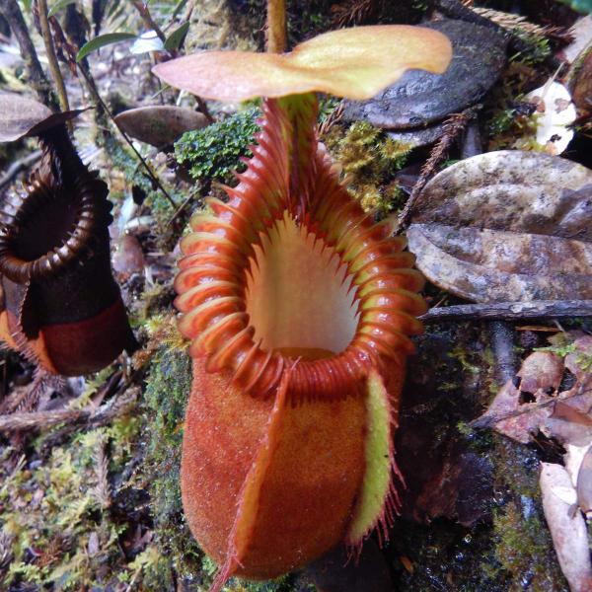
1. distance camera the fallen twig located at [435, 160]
378 mm
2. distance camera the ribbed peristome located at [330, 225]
329 mm
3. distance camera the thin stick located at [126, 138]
477 mm
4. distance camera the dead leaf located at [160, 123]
470 mm
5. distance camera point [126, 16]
646 mm
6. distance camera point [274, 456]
289 mm
